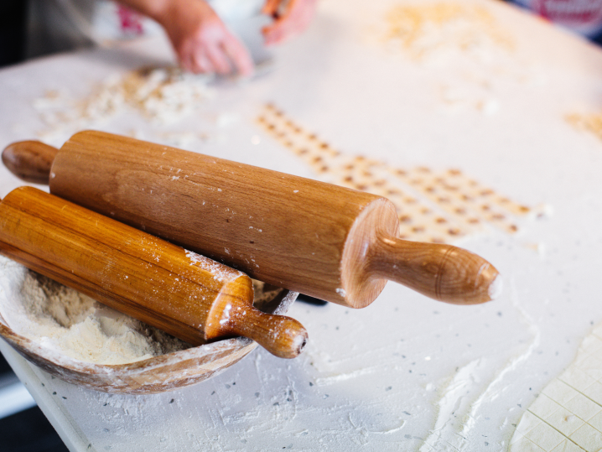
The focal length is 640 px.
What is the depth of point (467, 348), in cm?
57.1
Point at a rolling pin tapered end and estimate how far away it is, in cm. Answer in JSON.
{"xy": [436, 271], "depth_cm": 45.1}
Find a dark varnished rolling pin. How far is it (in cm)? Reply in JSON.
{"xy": [254, 218], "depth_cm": 49.1}
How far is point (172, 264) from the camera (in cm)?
48.9
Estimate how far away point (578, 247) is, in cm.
68.0
